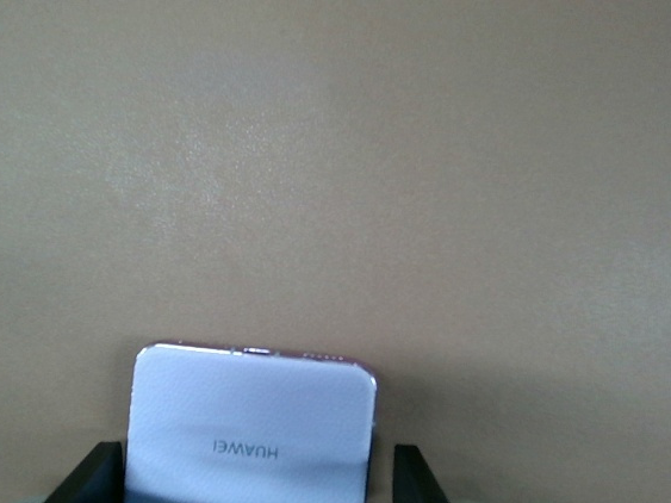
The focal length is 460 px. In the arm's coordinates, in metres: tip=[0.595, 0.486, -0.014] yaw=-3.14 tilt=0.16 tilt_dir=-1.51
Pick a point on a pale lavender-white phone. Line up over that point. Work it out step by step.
Pale lavender-white phone: pixel (250, 438)
Going straight down, the gripper lands at: (262, 455)
Error right in the image ≈ -0.001 m
Error up in the image ≈ 0.013 m
Image right, in the arm's axes = (cos(yaw), sin(yaw)) = (cos(-3.14), sin(-3.14)) = (-1.000, -0.002)
Image up, in the arm's axes = (-sin(yaw), cos(yaw)) = (0.002, -1.000)
Move = error right · image right + error up · image up = -0.001 · (-1.000, -0.002) + 0.013 · (0.002, -1.000) = (0.001, -0.013) m
Target = tip + move = (0.595, 0.486) + (0.001, -0.013) = (0.596, 0.473) m
Length of the move = √(0.001² + (-0.013)²) = 0.013 m
Already lined up (within 0.02 m)? 0.013 < 0.02, so yes
